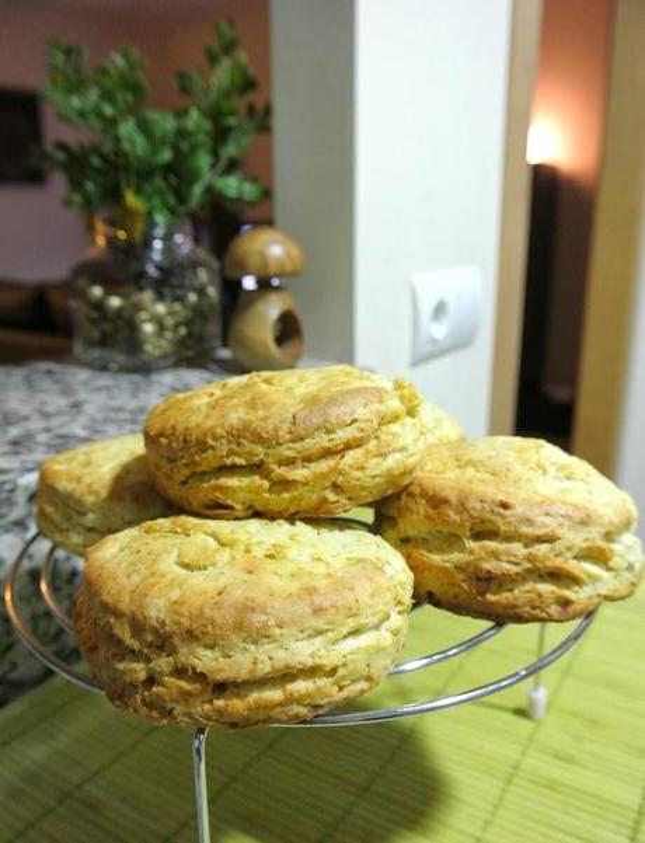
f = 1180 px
How big is the stack of biscuits along its longest side (cm)? Format: JSON
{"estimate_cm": 13.7}
Say the depth of the buttermilk biscuit seen at [240, 617]. (Unit: cm) Format: JSON
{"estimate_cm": 25.1}
Measure longest side of the buttermilk biscuit seen at [240, 617]. (Unit: cm) Format: JSON
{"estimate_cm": 7.2}
What's the camera depth reading for the stack of biscuits (cm)? Format: JSON
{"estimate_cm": 26.4}
